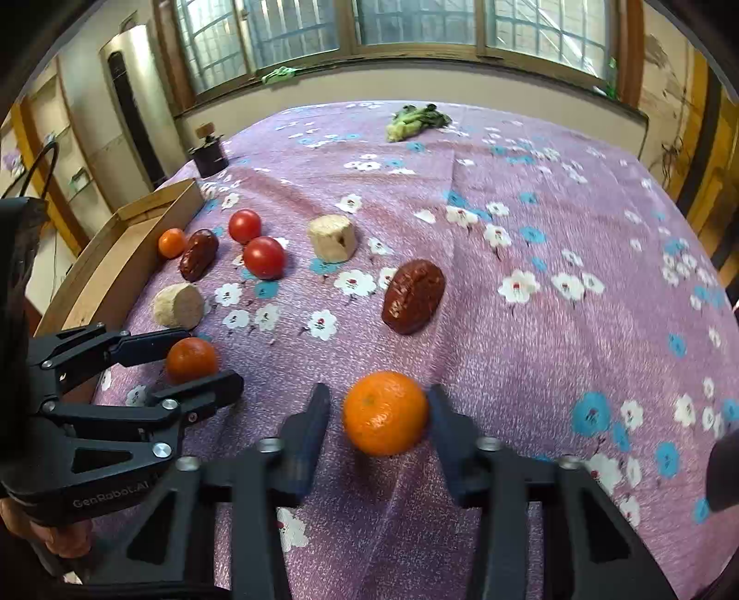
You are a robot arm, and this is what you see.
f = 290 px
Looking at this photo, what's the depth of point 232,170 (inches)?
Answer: 13.5 in.
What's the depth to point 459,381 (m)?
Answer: 0.136 m.
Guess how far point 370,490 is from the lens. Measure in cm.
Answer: 11.0 cm.
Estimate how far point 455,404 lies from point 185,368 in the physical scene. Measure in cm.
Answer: 14.4 cm.
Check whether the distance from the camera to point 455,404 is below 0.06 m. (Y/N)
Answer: N.
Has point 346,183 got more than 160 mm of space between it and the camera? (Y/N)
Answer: Y.
